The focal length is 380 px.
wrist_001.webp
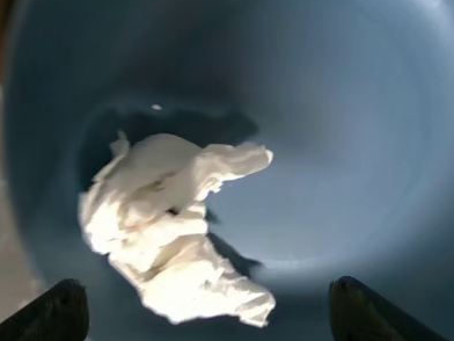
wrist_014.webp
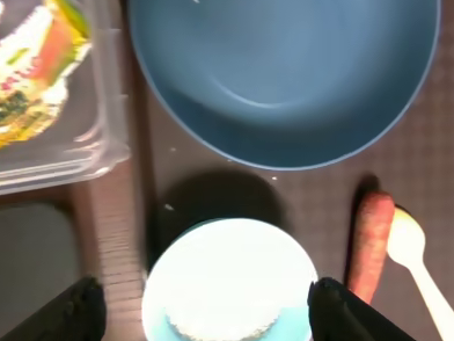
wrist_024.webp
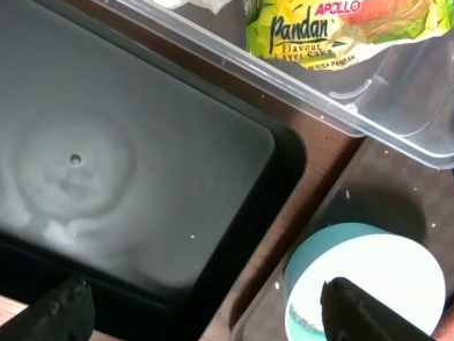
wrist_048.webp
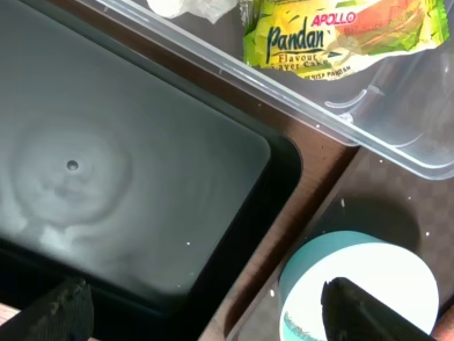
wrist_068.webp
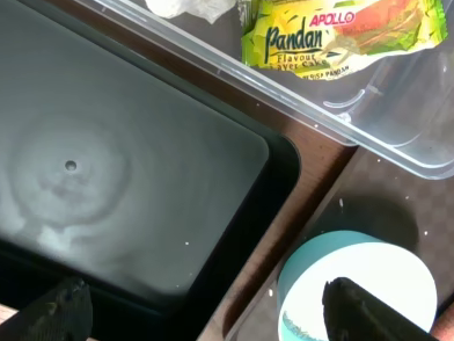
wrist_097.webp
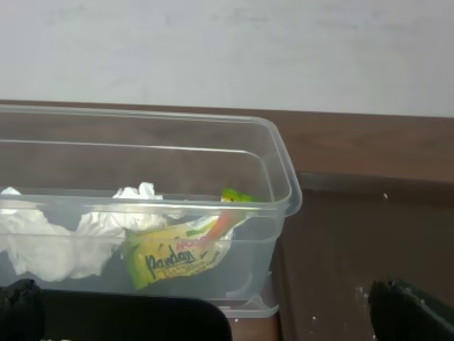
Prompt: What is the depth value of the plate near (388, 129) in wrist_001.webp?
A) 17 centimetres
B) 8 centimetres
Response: A)

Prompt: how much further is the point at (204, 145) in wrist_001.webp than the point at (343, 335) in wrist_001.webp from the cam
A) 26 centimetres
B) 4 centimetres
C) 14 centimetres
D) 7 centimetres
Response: D)

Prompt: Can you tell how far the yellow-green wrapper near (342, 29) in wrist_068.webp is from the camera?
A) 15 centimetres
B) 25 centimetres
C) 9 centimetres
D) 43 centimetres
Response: B)

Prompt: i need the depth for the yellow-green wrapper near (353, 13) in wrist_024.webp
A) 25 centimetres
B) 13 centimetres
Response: A)

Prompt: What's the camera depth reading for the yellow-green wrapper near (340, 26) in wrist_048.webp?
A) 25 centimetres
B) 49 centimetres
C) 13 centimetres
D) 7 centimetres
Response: A)

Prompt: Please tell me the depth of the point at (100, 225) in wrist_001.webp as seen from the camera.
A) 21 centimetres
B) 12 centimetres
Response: B)

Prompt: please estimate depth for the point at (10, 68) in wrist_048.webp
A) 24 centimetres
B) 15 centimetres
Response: A)

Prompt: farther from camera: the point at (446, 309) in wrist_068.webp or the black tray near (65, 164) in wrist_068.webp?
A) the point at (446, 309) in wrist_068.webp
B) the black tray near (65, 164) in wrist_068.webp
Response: A)

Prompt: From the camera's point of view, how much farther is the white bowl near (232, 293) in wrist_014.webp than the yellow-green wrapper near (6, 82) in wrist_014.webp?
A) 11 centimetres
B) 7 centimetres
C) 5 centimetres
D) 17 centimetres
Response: C)

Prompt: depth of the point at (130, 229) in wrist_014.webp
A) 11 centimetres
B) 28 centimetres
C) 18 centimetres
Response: B)

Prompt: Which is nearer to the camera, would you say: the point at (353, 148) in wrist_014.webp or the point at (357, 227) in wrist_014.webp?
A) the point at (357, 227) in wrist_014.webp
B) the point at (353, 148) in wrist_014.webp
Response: B)

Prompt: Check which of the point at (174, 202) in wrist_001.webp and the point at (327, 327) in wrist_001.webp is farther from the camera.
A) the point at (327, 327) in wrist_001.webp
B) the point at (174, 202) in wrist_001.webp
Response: A)

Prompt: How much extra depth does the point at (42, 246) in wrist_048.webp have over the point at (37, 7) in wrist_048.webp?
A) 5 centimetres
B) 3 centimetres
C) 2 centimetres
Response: A)

